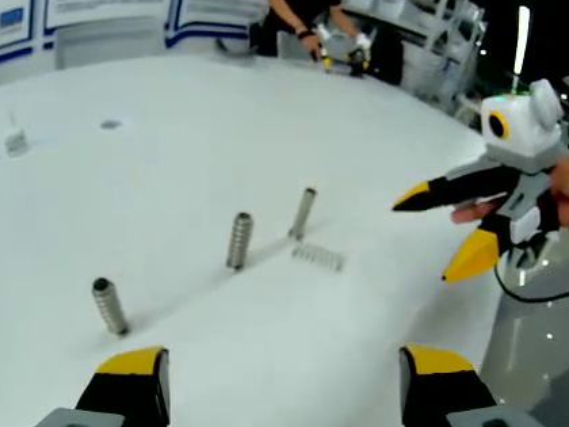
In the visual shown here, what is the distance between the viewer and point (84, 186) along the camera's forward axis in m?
0.276

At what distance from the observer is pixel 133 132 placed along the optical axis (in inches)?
15.51

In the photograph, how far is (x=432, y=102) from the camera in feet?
8.677

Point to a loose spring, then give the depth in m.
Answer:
(316, 255), 0.282 m

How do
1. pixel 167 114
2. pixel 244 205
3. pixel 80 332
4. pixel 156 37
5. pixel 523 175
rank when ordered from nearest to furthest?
pixel 80 332
pixel 523 175
pixel 244 205
pixel 167 114
pixel 156 37

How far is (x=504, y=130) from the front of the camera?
0.186 m

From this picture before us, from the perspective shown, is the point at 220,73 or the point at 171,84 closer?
the point at 171,84

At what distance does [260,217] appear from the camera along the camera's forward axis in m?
0.311

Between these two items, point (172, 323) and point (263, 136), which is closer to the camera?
point (172, 323)

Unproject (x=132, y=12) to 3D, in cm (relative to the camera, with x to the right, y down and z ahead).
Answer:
(-105.6, -140.8, 143.5)

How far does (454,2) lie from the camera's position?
1886 mm

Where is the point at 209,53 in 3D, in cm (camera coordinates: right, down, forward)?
(-31.2, -67.0, 104.2)

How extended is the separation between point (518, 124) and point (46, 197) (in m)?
0.472

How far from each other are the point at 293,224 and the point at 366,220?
0.336 feet

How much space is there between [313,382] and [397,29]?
8.851 ft

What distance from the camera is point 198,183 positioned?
0.331 metres

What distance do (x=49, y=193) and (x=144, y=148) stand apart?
152mm

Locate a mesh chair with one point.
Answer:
[560, 347]

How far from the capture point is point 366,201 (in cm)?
39.0
